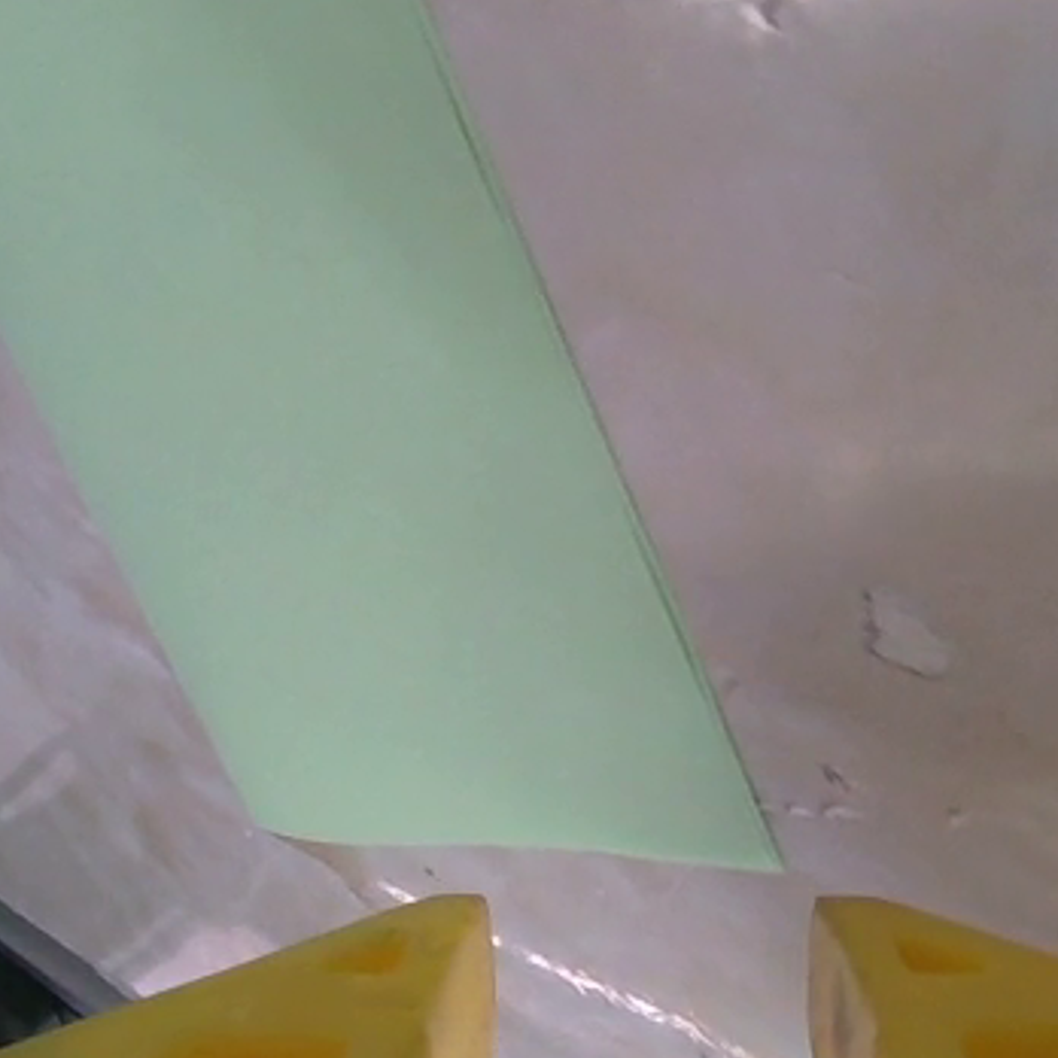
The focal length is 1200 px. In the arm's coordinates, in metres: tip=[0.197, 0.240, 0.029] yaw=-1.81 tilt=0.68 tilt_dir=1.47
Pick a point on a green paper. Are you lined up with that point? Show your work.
Green paper: at (253, 369)
Where the gripper would land if lowered straight down: (792, 807)
Error right in the picture ≈ -0.070 m
Error up in the picture ≈ 0.024 m
Picture right, in the arm's axes = (cos(yaw), sin(yaw)) = (cos(-1.81), sin(-1.81)) = (-0.237, -0.972)
Picture up, in the arm's axes = (-sin(yaw), cos(yaw)) = (0.972, -0.237)
Move = error right × picture right + error up × picture up = -0.070 × (-0.237, -0.972) + 0.024 × (0.972, -0.237) = (0.040, 0.062) m
Target = tip + move = (0.197, 0.240) + (0.040, 0.062) = (0.237, 0.302) m
Distance to move = √(0.040² + 0.062²) = 0.074 m
Lined up (within 0.02 m)? 0.074 ≥ 0.02, so no
